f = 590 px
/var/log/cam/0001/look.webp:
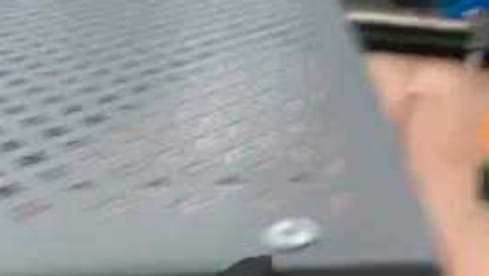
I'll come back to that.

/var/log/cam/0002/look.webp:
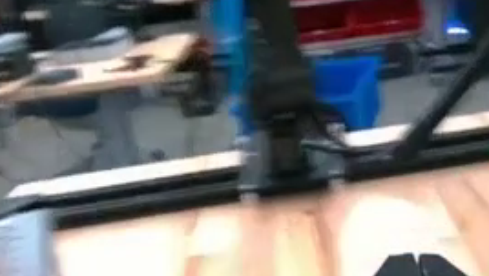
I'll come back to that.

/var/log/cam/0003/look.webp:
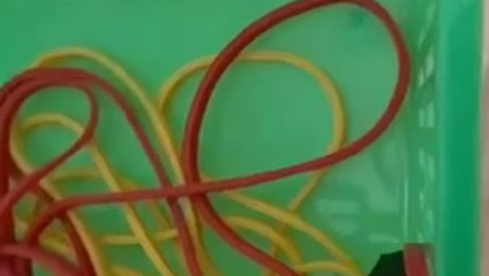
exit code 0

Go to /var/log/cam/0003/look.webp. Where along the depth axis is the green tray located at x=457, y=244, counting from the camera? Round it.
6 cm
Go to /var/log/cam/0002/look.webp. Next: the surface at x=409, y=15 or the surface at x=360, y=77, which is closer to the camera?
The surface at x=360, y=77
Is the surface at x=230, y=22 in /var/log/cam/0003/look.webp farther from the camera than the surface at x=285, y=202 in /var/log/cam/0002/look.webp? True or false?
False
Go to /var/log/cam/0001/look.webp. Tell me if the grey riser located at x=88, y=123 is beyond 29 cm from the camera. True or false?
False
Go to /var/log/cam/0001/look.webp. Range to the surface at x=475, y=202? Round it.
40 cm
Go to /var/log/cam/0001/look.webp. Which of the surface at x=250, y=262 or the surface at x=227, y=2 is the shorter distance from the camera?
The surface at x=250, y=262
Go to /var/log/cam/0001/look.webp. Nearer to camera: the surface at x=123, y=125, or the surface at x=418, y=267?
The surface at x=418, y=267
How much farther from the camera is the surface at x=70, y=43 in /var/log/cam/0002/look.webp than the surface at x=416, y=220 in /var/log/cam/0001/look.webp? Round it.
238 cm
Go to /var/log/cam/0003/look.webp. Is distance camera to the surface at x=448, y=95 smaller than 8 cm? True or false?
True
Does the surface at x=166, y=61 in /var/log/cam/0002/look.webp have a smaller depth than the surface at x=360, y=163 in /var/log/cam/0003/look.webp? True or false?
False
